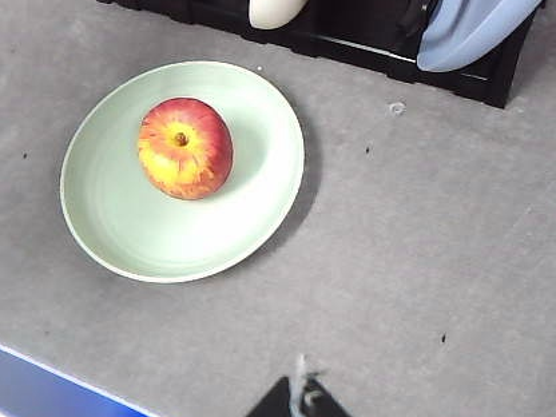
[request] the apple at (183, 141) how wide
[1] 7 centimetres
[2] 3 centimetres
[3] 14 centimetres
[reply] 1
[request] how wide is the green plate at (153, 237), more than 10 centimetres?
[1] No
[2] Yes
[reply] 2
